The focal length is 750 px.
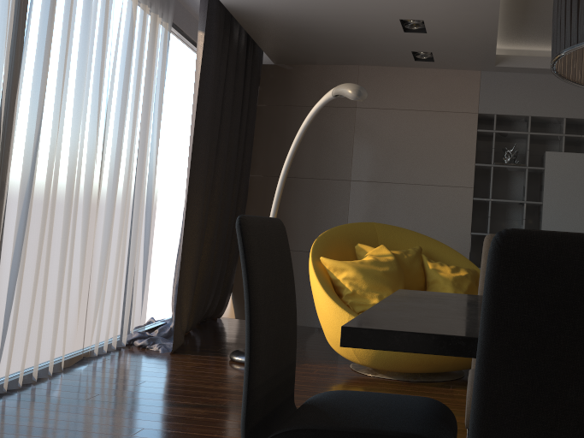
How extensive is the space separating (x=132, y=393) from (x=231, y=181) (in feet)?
9.19

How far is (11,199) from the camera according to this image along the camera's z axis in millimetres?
3990

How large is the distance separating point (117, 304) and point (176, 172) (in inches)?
64.2

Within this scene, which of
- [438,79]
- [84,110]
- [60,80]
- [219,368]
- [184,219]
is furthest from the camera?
[438,79]

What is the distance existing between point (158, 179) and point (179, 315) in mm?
1125

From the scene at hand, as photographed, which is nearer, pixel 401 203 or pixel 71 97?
pixel 71 97

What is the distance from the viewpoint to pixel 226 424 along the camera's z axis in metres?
3.65

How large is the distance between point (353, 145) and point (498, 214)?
60.9 inches

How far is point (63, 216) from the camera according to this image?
14.8ft

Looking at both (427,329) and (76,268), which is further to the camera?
(76,268)

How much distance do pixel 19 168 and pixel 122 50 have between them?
1.43 metres

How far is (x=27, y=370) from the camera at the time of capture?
431cm

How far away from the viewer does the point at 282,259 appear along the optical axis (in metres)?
2.09

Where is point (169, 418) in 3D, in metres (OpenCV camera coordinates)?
(-0.56, 0.93, 3.73)

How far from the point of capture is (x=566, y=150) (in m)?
6.93

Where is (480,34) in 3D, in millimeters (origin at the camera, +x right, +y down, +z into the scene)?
(1440, -1413, 5568)

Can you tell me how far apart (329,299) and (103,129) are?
5.82 ft

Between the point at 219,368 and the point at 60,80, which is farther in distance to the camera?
the point at 219,368

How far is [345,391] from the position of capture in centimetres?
217

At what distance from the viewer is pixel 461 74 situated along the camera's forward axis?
22.4ft

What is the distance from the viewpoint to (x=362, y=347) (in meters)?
1.46

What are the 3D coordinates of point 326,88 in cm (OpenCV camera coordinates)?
(33, -125, 721)

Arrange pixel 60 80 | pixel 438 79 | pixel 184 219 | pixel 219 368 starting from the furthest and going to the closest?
pixel 438 79 → pixel 184 219 → pixel 219 368 → pixel 60 80
